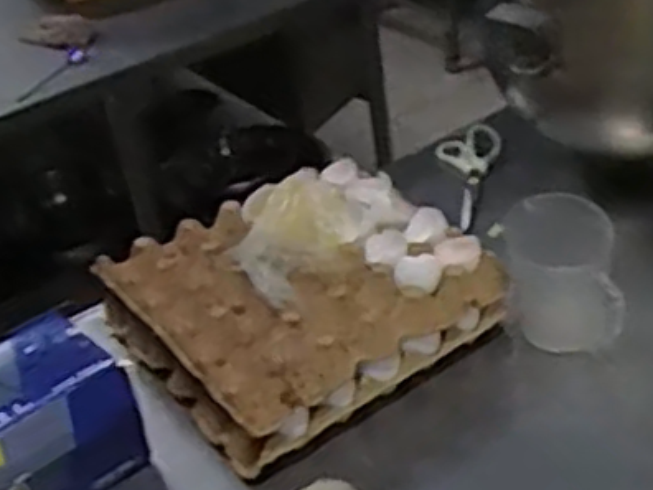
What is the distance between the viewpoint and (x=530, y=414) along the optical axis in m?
0.885

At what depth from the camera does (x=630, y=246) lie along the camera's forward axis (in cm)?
103.9

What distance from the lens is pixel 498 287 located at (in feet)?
3.038

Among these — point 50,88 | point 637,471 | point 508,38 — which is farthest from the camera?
point 50,88

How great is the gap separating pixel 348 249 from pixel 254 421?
0.655 feet

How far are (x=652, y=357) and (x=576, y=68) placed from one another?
11.81 inches

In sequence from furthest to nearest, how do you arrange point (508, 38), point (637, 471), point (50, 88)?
point (50, 88) → point (508, 38) → point (637, 471)

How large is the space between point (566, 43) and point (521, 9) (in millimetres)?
61

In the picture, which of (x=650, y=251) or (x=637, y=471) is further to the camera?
(x=650, y=251)

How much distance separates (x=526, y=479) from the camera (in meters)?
0.842

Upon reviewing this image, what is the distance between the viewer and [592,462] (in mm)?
847

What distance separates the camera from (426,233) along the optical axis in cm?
96.0

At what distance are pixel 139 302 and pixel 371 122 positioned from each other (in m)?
1.321

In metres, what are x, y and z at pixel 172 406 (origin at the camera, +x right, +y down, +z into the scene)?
(-0.136, 0.143, 0.909)

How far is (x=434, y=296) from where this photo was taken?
895 mm

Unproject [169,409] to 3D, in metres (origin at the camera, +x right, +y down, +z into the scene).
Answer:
(-0.138, 0.146, 0.908)

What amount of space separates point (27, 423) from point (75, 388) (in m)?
0.042

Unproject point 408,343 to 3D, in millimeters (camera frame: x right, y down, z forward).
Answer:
(71, 86, 878)

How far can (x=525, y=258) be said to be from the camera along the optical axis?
922mm

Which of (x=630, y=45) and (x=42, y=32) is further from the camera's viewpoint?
(x=42, y=32)

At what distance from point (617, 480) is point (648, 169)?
1.248 feet

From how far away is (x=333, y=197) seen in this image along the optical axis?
1.007 metres

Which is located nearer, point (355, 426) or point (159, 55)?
point (355, 426)
